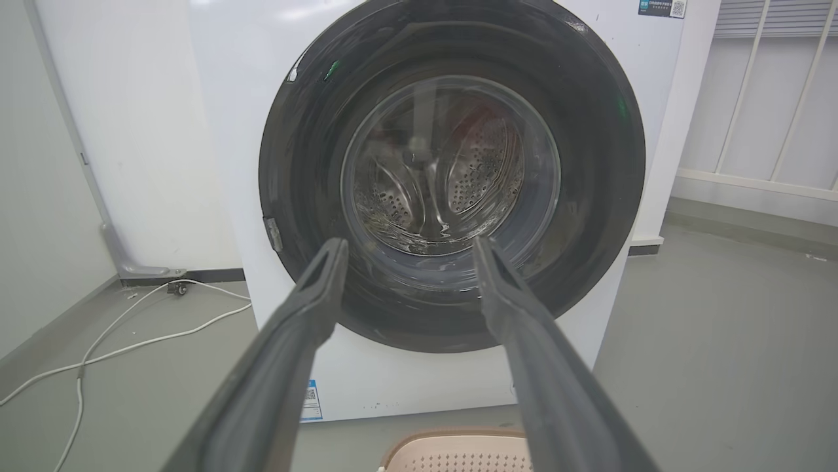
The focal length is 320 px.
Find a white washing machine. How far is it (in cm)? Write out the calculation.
Position in the image: (426, 123)
Edge pixels: (229, 210), (636, 210)
Size in pixels = 636 - 229 = 407 px
Physical size ≈ 54.9 cm
Distance = focal length · physical size / size in pixels = 320 · 54.9 / 407 = 43.2 cm
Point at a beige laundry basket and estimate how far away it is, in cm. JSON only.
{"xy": [475, 450], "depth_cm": 48.8}
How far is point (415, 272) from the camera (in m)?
0.526
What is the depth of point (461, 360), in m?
0.584
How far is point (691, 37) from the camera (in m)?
0.957
